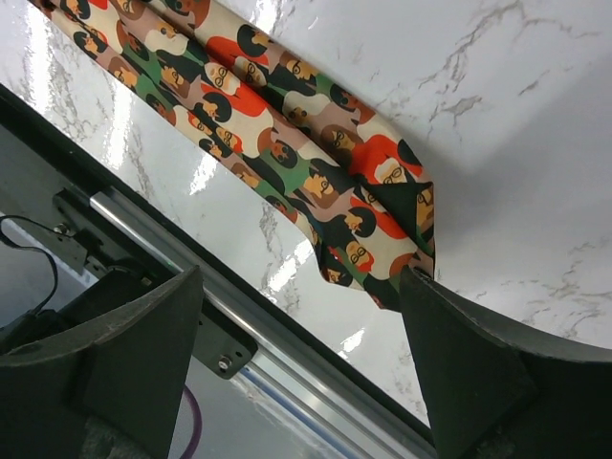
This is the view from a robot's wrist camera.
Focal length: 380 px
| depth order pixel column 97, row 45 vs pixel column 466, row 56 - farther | pixel column 97, row 45 |
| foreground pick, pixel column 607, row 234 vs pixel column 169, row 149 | pixel column 607, row 234 |
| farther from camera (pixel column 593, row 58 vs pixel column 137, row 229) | pixel column 137, row 229 |
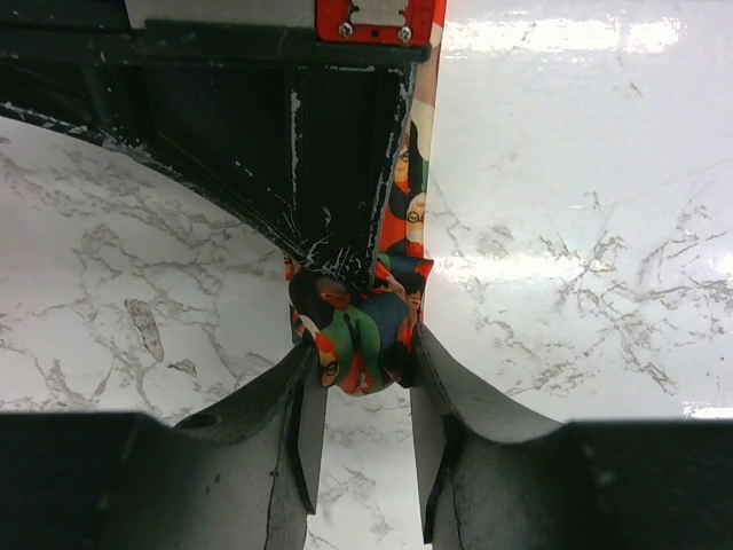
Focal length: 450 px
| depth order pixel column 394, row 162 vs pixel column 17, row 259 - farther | pixel column 17, row 259 |
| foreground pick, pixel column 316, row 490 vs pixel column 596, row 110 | pixel column 316, row 490 |
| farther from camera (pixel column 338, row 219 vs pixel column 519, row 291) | pixel column 519, row 291 |
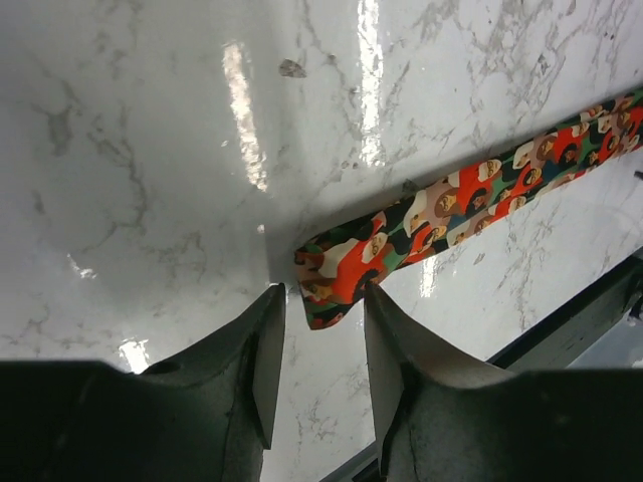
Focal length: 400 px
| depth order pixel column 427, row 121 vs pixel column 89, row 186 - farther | pixel column 427, row 121 |
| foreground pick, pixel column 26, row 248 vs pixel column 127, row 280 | pixel column 26, row 248 |
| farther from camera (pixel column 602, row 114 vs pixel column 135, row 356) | pixel column 602, row 114 |
